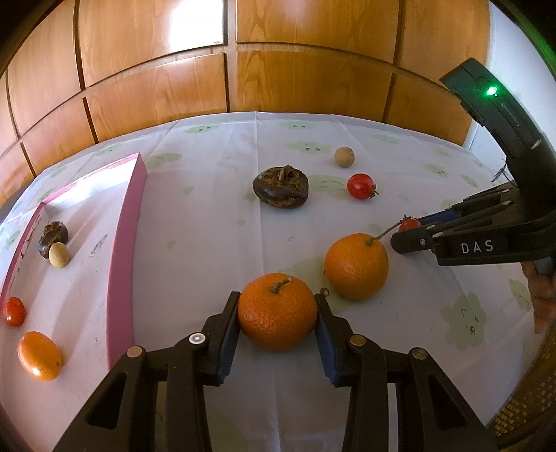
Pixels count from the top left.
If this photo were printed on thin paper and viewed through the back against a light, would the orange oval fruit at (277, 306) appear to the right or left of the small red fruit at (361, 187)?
Right.
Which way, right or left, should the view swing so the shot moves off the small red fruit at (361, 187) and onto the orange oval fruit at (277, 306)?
Left.
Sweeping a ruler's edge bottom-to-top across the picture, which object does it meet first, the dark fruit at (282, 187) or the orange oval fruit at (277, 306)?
The orange oval fruit.
